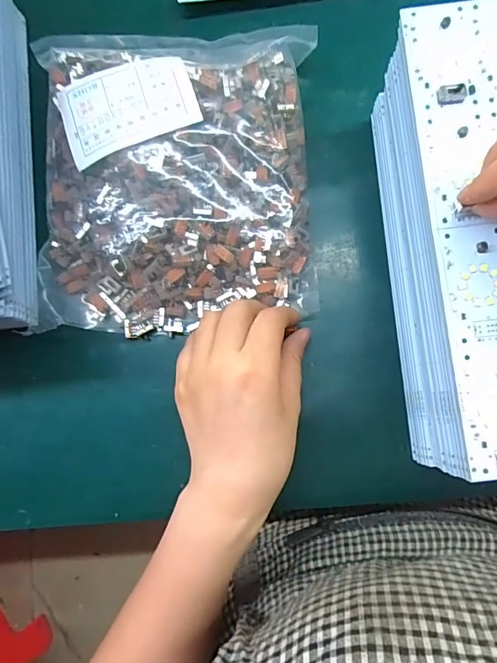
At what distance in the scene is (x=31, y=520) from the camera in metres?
0.289

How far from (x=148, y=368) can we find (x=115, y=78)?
0.626 ft

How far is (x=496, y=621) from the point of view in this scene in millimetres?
167

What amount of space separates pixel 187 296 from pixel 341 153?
0.497 ft

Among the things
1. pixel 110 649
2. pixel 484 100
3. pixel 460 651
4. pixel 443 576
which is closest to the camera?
pixel 460 651

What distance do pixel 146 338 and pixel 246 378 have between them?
0.349 feet

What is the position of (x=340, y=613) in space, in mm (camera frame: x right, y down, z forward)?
(39, 118, 180)

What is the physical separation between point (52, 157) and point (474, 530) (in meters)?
0.397

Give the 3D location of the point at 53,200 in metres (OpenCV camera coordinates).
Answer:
(-0.133, -0.089, 0.293)

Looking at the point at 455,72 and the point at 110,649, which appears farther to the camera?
the point at 110,649

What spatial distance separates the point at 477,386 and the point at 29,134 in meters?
0.339

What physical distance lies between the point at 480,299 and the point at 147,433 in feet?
0.718

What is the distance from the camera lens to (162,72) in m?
0.272

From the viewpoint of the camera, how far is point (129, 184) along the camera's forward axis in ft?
0.909

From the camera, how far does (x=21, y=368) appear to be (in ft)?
1.004

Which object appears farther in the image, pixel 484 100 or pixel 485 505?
pixel 485 505

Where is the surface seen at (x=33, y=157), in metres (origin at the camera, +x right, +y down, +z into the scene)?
(-0.160, -0.130, 0.320)

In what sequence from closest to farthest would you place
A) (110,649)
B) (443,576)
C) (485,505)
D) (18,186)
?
(443,576) → (110,649) → (18,186) → (485,505)

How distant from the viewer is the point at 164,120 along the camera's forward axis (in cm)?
26.6

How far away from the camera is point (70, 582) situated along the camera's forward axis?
37.52 inches

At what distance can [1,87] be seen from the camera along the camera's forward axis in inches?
11.71

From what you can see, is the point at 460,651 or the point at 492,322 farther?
the point at 492,322

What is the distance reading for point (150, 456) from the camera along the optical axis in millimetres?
292
